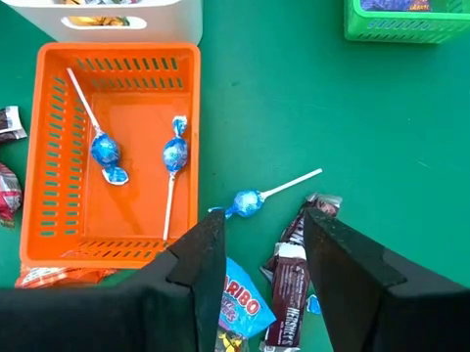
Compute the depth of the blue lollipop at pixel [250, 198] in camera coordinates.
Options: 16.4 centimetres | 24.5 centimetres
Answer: 24.5 centimetres
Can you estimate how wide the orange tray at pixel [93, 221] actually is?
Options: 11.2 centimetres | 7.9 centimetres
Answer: 11.2 centimetres
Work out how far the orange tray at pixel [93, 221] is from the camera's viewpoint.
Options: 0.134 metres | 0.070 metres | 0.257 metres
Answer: 0.257 metres
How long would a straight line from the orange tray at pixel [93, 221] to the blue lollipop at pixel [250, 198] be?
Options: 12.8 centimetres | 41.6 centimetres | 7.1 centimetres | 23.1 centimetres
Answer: 12.8 centimetres
